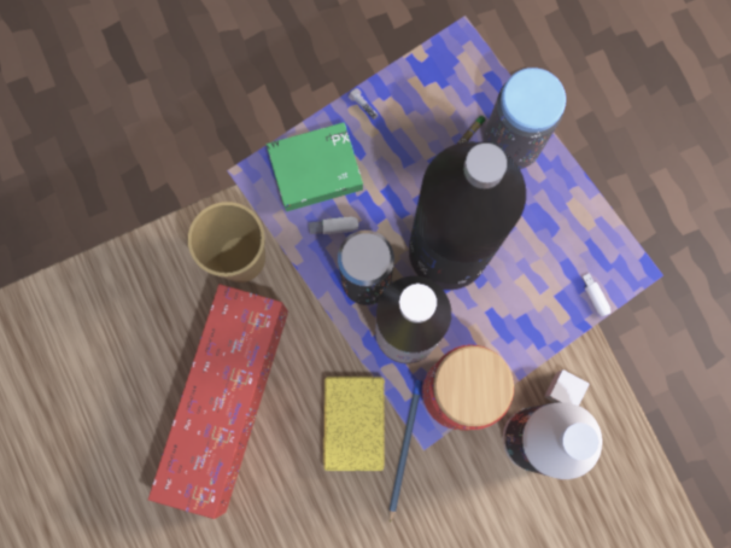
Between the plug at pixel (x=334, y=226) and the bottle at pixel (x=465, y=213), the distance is 28 centimeters.
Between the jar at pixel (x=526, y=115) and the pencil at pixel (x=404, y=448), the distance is 36 centimeters.
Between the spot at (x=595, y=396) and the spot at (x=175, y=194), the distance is 103 centimeters.
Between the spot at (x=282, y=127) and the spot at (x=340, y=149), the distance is 80 centimeters.
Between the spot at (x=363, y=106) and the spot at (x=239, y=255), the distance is 21 centimeters.
